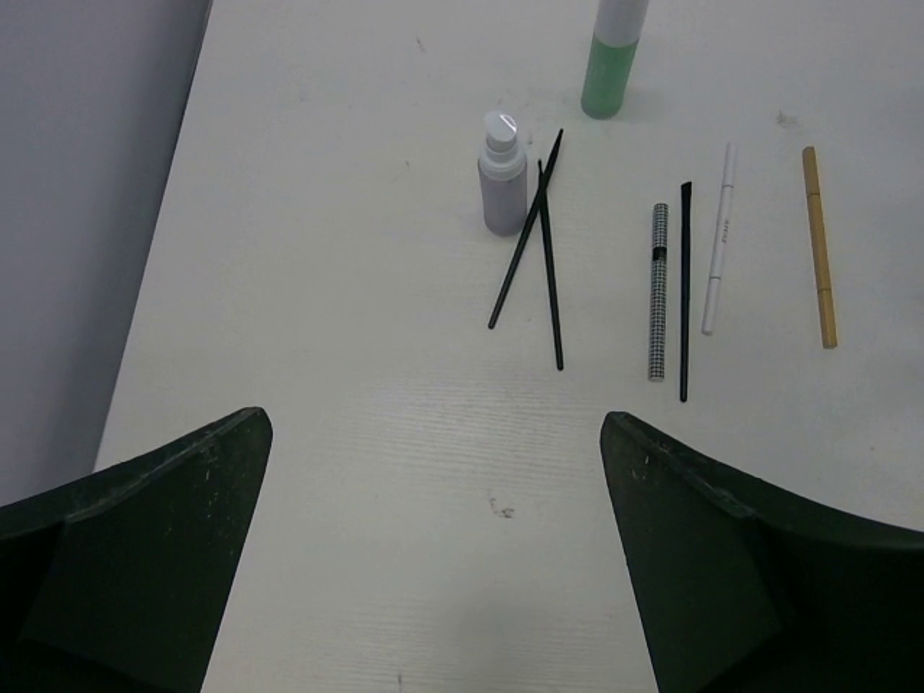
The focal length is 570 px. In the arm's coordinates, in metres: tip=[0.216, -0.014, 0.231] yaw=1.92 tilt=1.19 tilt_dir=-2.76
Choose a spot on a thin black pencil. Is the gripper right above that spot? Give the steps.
Thin black pencil: at (553, 158)
Going straight down, the gripper lands at: (473, 486)
Gap right in the image ≈ 0.061 m
Gap up in the image ≈ 0.234 m
Image right, in the arm's axes = (cos(yaw), sin(yaw)) = (cos(1.92), sin(1.92)) = (-0.342, 0.940)
Image up, in the arm's axes = (-sin(yaw), cos(yaw)) = (-0.940, -0.342)
Move = gap right × image right + gap up × image up = 0.061 × (-0.342, 0.940) + 0.234 × (-0.940, -0.342) = (-0.241, -0.023) m
New position = tip + move = (0.216, -0.014) + (-0.241, -0.023) = (-0.025, -0.037) m
Length of the move = √((-0.241)² + (-0.023)²) = 0.242 m
Lined up (within 0.02 m)? 0.242 ≥ 0.02, so no
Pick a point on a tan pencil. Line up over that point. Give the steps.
Tan pencil: at (813, 191)
Going straight down, the gripper lands at: (473, 486)
Gap right in the image ≈ 0.243 m
Gap up in the image ≈ 0.202 m
Image right, in the arm's axes = (cos(yaw), sin(yaw)) = (cos(1.92), sin(1.92)) = (-0.342, 0.940)
Image up, in the arm's axes = (-sin(yaw), cos(yaw)) = (-0.940, -0.342)
Move = gap right × image right + gap up × image up = 0.243 × (-0.342, 0.940) + 0.202 × (-0.940, -0.342) = (-0.273, 0.159) m
New position = tip + move = (0.216, -0.014) + (-0.273, 0.159) = (-0.057, 0.145) m
Length of the move = √((-0.273)² + 0.159²) = 0.316 m
Lined up before the move (within 0.02 m)? 0.316 ≥ 0.02, so no
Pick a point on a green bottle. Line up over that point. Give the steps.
Green bottle: at (598, 94)
Going straight down, the gripper lands at: (473, 486)
Gap right in the image ≈ 0.094 m
Gap up in the image ≈ 0.275 m
Image right, in the arm's axes = (cos(yaw), sin(yaw)) = (cos(1.92), sin(1.92)) = (-0.342, 0.940)
Image up, in the arm's axes = (-sin(yaw), cos(yaw)) = (-0.940, -0.342)
Move = gap right × image right + gap up × image up = 0.094 × (-0.342, 0.940) + 0.275 × (-0.940, -0.342) = (-0.291, -0.006) m
New position = tip + move = (0.216, -0.014) + (-0.291, -0.006) = (-0.075, -0.020) m
Length of the move = √((-0.291)² + (-0.006)²) = 0.291 m
Lined up before the move (within 0.02 m)? 0.291 ≥ 0.02, so no
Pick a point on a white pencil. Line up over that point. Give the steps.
White pencil: at (729, 147)
Going straight down, the gripper lands at: (473, 486)
Gap right in the image ≈ 0.190 m
Gap up in the image ≈ 0.242 m
Image right, in the arm's axes = (cos(yaw), sin(yaw)) = (cos(1.92), sin(1.92)) = (-0.342, 0.940)
Image up, in the arm's axes = (-sin(yaw), cos(yaw)) = (-0.940, -0.342)
Move = gap right × image right + gap up × image up = 0.190 × (-0.342, 0.940) + 0.242 × (-0.940, -0.342) = (-0.292, 0.096) m
New position = tip + move = (0.216, -0.014) + (-0.292, 0.096) = (-0.076, 0.082) m
Length of the move = √((-0.292)² + 0.096²) = 0.307 m
Lined up before the move (within 0.02 m)? 0.307 ≥ 0.02, so no
